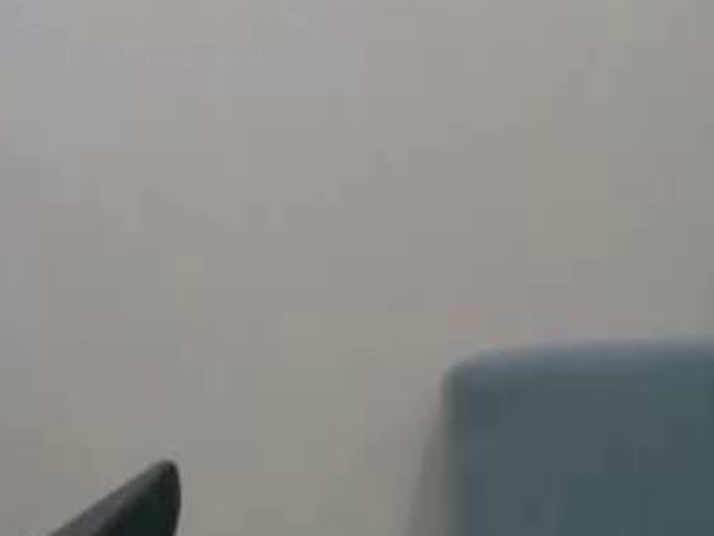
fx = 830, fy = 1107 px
**What distance is point (590, 322) from the camera at (metres)? Digits only.**
1.153

**What distance is point (300, 150) from the camera at (metres)? Digits only.**
1.167

**What distance is point (46, 208) from the camera at (metres)? Digits only.**
1.150

**What distance is point (204, 19) from the camera at (metres)? Digits only.**
1.181

**What distance is point (187, 236) from the camera at (metres)? Digits only.**
1.150

**What distance is point (455, 113) from the camera at (metres)? Digits only.**
1.178

**How far is point (408, 484) from where the picture was taken (metres)? Digits only.**
1.122

